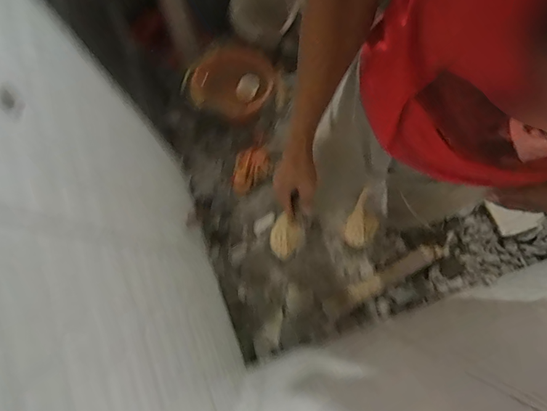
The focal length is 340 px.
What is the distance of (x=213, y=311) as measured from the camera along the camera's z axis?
91.6 centimetres

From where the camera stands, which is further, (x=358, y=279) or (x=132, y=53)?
(x=132, y=53)

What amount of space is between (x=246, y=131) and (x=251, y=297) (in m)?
0.72

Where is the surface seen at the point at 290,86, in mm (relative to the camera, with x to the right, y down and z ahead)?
(75, -523, 1519)

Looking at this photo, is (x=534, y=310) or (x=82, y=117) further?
(x=534, y=310)

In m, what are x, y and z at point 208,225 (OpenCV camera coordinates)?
(-0.250, 0.077, 1.322)

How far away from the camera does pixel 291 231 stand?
1304mm

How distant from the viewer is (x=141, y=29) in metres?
1.60

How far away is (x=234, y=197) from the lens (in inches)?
54.39

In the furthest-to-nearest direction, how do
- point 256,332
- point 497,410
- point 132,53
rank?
point 132,53 → point 256,332 → point 497,410

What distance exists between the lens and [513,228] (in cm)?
130.7

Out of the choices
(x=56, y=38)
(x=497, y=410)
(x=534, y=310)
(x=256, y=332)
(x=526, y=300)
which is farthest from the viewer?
(x=256, y=332)

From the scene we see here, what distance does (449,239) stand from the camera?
4.389ft

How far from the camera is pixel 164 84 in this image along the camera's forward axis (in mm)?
1920

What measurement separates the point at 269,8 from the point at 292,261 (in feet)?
3.69

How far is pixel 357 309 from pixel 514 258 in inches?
26.46

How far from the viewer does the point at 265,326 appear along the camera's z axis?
4.281 feet

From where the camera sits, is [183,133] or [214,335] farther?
[183,133]

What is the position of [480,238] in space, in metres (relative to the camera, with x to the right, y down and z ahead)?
(0.833, 0.133, 1.387)

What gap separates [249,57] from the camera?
1.51 metres

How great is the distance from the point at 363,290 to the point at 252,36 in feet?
3.85

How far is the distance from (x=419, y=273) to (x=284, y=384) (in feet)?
2.24

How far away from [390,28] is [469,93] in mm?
141
